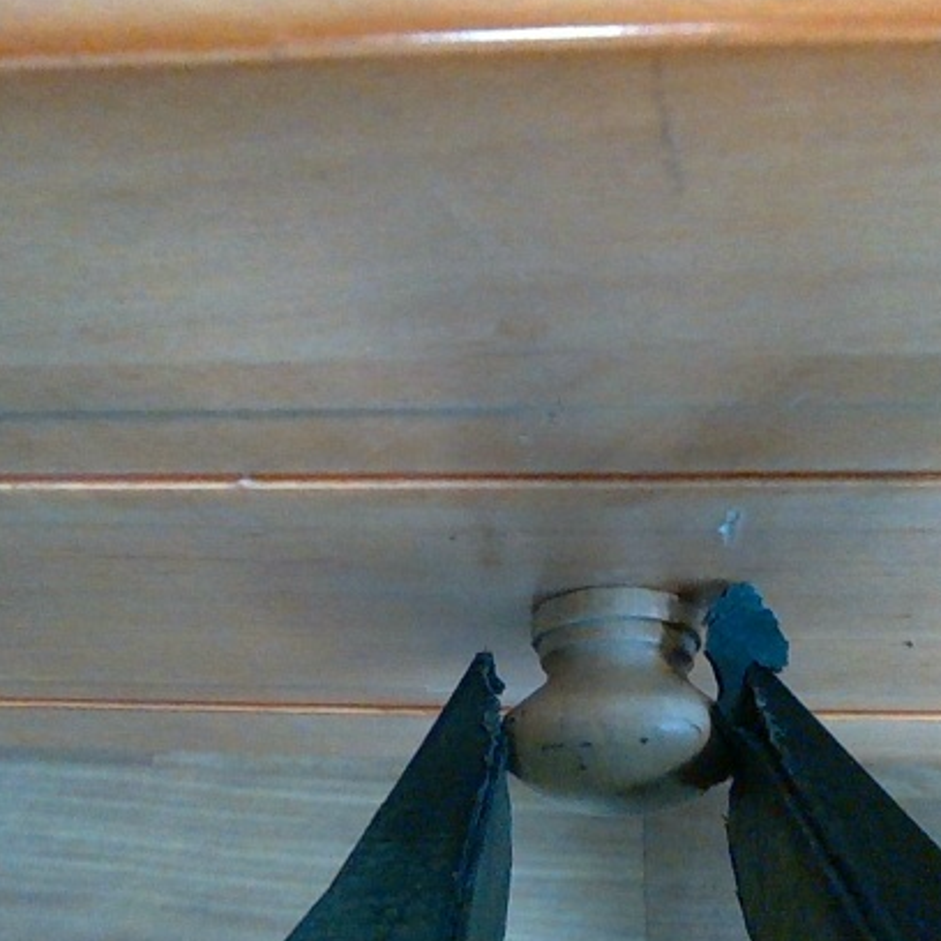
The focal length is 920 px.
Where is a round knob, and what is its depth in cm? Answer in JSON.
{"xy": [614, 736], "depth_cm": 8.3}
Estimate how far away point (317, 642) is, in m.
0.106
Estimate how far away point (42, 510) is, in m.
0.076
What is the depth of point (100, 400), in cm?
6.4
